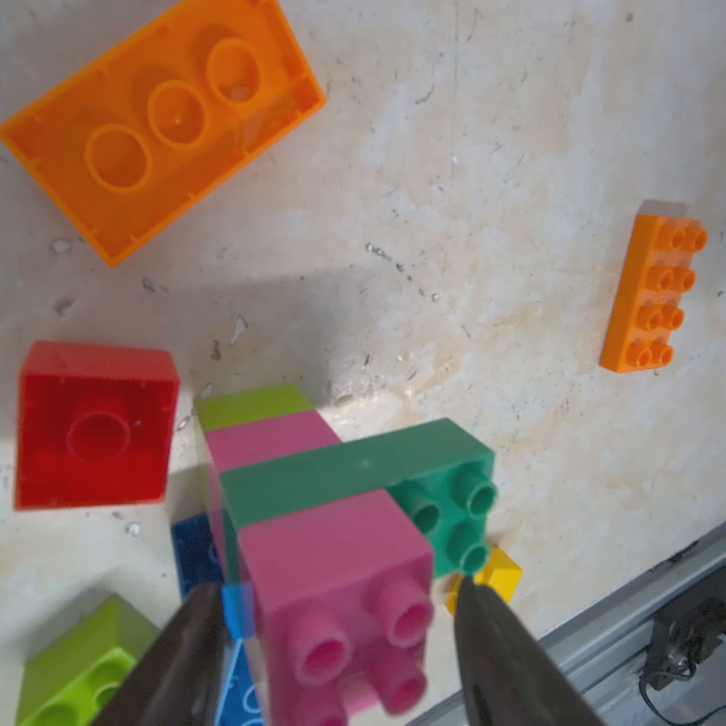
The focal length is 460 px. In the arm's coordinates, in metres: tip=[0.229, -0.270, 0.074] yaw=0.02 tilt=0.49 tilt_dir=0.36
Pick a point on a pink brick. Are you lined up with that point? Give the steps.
Pink brick: pixel (332, 566)
Where the gripper would land: (330, 600)
Offset right in the image ≈ -0.006 m
Offset up in the image ≈ 0.020 m
Image right, in the arm's axes = (cos(yaw), sin(yaw)) = (cos(0.02), sin(0.02)) = (1.000, 0.020)
Image up, in the arm's axes = (-sin(yaw), cos(yaw)) = (-0.020, 1.000)
Move = offset right × image right + offset up × image up = -0.006 × (1.000, 0.020) + 0.020 × (-0.020, 1.000) = (-0.006, 0.020) m
New position = tip + move = (0.229, -0.270) + (-0.006, 0.020) = (0.223, -0.250) m
Distance to move = √((-0.006)² + 0.020²) = 0.021 m
Lined up (within 0.02 m)? 0.021 ≥ 0.02, so no
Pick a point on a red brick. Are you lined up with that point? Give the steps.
Red brick: pixel (96, 425)
Where the gripper would land: (330, 600)
Offset right in the image ≈ -0.039 m
Offset up in the image ≈ 0.027 m
Image right, in the arm's axes = (cos(yaw), sin(yaw)) = (cos(0.02), sin(0.02)) = (1.000, 0.020)
Image up, in the arm's axes = (-sin(yaw), cos(yaw)) = (-0.020, 1.000)
Move = offset right × image right + offset up × image up = -0.039 × (1.000, 0.020) + 0.027 × (-0.020, 1.000) = (-0.040, 0.026) m
New position = tip + move = (0.229, -0.270) + (-0.040, 0.026) = (0.189, -0.244) m
Distance to move = √((-0.040)² + 0.026²) = 0.048 m
Lined up (within 0.02 m)? 0.048 ≥ 0.02, so no
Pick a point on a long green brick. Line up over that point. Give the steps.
Long green brick: pixel (368, 473)
Where the gripper would land: (330, 600)
Offset right in the image ≈ 0.013 m
Offset up in the image ≈ 0.020 m
Image right, in the arm's axes = (cos(yaw), sin(yaw)) = (cos(0.02), sin(0.02)) = (1.000, 0.020)
Image up, in the arm's axes = (-sin(yaw), cos(yaw)) = (-0.020, 1.000)
Move = offset right × image right + offset up × image up = 0.013 × (1.000, 0.020) + 0.020 × (-0.020, 1.000) = (0.013, 0.020) m
New position = tip + move = (0.229, -0.270) + (0.013, 0.020) = (0.242, -0.250) m
Distance to move = √(0.013² + 0.020²) = 0.024 m
Already lined up (within 0.02 m)? 0.024 ≥ 0.02, so no
